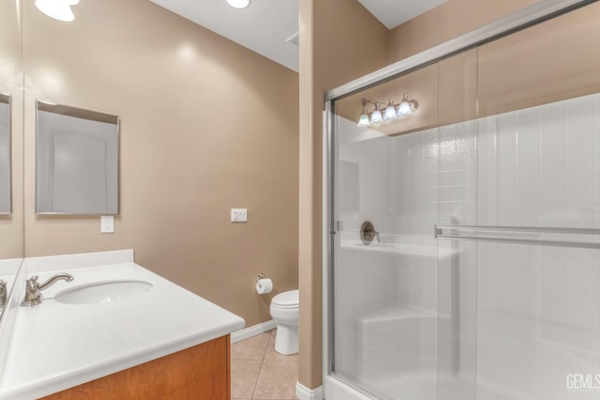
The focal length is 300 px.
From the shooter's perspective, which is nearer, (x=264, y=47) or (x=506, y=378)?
(x=506, y=378)

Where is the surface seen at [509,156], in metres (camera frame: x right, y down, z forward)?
(1.09, -0.22, 1.53)

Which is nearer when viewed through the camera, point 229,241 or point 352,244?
point 352,244

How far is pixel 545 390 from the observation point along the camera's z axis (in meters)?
1.41

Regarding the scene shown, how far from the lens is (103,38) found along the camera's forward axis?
1.80 m

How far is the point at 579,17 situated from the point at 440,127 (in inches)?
24.7

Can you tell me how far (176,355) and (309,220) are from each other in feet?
3.46

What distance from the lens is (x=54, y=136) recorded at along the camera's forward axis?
1.60 meters

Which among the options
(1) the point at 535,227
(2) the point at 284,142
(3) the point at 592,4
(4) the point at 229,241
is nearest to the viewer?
(3) the point at 592,4

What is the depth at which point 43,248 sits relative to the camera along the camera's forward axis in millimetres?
1567

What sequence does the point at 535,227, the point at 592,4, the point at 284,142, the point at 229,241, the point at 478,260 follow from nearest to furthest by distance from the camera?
the point at 592,4 → the point at 535,227 → the point at 478,260 → the point at 229,241 → the point at 284,142

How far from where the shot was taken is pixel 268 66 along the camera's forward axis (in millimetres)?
2715

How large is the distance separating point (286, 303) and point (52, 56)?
2080 millimetres

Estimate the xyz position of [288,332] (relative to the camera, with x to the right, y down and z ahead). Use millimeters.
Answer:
(-89, 1006, 2248)

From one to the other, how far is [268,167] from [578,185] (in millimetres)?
2083

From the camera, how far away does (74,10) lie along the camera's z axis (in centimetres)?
170

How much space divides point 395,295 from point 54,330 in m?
1.64

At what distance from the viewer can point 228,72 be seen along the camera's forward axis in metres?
2.43

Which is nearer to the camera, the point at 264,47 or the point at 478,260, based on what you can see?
the point at 478,260

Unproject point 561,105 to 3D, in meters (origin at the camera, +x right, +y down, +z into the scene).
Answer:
(1.27, -0.46, 1.43)

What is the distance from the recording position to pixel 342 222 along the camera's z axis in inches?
69.8

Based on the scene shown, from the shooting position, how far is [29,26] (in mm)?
1538

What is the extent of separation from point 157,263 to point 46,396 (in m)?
1.49
